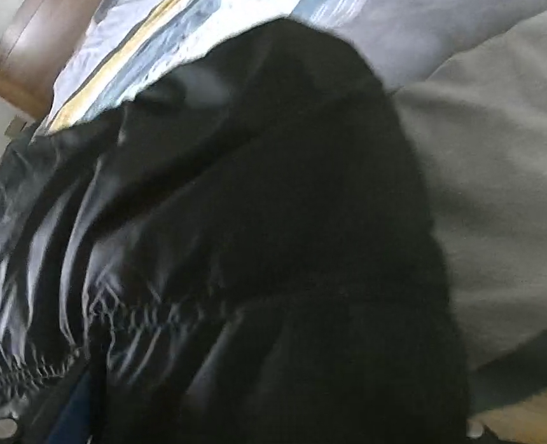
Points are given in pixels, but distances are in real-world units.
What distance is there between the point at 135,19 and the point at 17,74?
0.819 metres

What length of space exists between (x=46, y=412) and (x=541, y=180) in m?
0.186

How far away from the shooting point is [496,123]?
16.0 cm

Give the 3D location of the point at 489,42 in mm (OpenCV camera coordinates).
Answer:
(126, -104, 184)

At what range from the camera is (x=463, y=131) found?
0.170m

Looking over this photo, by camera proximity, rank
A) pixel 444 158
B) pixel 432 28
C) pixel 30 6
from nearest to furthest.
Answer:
1. pixel 444 158
2. pixel 432 28
3. pixel 30 6

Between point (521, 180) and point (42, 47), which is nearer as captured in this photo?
point (521, 180)

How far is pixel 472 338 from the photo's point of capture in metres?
0.126

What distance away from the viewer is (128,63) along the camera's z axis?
0.854m

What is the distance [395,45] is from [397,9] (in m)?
0.047

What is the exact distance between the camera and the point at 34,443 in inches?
2.44

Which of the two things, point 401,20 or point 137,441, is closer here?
point 137,441

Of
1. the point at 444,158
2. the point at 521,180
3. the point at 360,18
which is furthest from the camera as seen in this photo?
the point at 360,18

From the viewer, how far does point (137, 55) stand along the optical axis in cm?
84.5

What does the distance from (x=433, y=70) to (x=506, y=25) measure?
6.0cm

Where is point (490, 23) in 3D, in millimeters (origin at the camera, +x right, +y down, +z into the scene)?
(135, -123, 190)

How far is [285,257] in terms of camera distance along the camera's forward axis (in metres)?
0.105

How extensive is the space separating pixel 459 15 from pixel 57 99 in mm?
1471

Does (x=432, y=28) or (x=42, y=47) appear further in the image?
(x=42, y=47)

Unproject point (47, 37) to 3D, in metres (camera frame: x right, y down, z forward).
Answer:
(-0.968, -0.836, 1.369)

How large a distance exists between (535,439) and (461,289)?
0.215 feet

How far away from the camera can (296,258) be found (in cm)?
10.5

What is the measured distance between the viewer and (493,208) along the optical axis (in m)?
0.144
